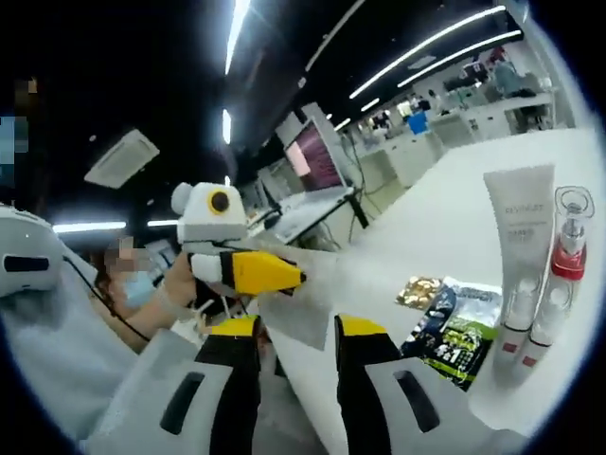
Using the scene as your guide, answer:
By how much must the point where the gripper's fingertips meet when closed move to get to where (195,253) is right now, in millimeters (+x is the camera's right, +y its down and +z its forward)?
(-107, -33, 38)

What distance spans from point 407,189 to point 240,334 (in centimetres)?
319.5

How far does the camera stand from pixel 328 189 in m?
0.672

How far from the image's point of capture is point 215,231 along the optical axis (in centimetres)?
20.0

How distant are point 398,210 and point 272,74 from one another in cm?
55.7

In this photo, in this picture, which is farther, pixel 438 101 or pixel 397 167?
pixel 438 101

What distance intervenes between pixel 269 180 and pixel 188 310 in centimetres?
514.1

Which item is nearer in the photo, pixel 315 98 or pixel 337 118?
pixel 315 98

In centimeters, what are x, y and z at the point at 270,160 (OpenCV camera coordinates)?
(-76.3, -175.8, 496.3)

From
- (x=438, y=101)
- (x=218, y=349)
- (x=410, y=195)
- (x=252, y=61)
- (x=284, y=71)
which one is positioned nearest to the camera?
(x=218, y=349)

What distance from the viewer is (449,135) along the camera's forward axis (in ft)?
4.507

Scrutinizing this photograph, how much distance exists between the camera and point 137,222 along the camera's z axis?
3.572 meters

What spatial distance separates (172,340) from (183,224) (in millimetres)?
161

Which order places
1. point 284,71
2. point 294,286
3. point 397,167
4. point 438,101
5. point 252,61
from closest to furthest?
point 294,286 → point 284,71 → point 252,61 → point 397,167 → point 438,101

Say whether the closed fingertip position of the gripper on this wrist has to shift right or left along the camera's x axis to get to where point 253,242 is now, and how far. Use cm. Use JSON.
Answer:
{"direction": "left", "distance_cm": 6.3}

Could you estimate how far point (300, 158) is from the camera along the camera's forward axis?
746mm

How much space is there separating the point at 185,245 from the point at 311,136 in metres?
0.525

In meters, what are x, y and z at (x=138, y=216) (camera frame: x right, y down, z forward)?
(-3.677, -0.275, 3.503)

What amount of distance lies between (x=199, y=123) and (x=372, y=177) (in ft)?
9.997

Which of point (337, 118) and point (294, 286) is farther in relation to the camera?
point (337, 118)

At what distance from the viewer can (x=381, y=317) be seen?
0.279 m

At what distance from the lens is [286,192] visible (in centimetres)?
513.0

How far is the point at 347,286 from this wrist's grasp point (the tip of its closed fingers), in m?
0.302

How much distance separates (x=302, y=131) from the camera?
0.613 meters

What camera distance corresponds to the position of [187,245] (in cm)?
17.7

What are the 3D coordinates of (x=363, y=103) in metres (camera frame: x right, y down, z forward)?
(1.603, -3.161, 4.203)

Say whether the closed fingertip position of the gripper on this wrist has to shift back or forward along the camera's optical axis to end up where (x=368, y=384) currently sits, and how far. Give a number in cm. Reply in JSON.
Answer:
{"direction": "back", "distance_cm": 8.0}
